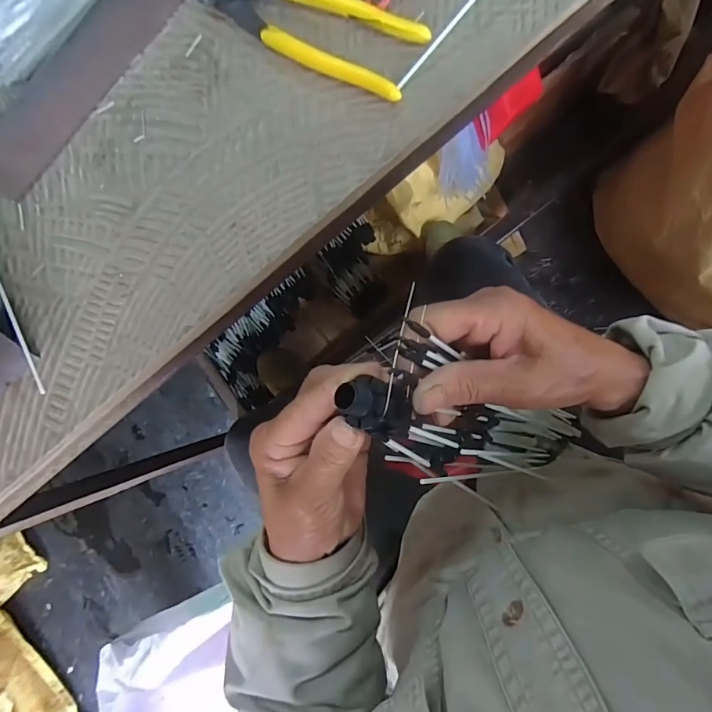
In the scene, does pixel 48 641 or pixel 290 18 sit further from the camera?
pixel 48 641

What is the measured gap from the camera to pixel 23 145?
0.349m

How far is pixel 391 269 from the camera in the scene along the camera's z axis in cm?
97.4

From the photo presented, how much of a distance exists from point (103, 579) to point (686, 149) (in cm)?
168.6

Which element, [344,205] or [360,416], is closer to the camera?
[360,416]

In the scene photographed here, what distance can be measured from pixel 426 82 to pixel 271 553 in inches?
12.00

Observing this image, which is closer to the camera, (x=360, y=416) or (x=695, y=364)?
(x=360, y=416)

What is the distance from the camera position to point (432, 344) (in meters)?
0.213

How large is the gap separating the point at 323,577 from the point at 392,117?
285 millimetres

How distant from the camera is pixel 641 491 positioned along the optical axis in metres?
0.321

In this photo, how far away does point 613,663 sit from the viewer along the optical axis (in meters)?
0.156

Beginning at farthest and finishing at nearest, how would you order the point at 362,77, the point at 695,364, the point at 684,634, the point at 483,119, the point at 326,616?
the point at 483,119 → the point at 362,77 → the point at 326,616 → the point at 695,364 → the point at 684,634

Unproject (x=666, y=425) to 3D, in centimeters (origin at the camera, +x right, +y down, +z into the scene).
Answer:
(16.7, 3.7, 22.3)

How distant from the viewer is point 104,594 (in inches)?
52.54

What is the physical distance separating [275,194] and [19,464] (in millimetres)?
283

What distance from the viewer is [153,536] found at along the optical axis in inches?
50.87

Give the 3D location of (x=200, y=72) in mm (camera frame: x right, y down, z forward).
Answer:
(-109, -202, 325)

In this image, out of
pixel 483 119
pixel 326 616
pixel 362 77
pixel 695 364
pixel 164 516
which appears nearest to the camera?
pixel 695 364

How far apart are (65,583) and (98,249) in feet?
4.750

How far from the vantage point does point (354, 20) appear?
0.294m

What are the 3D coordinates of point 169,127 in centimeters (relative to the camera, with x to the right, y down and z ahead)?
(-13.2, -16.5, 33.0)

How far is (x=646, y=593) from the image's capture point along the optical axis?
6.97 inches

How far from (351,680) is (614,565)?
16.9cm
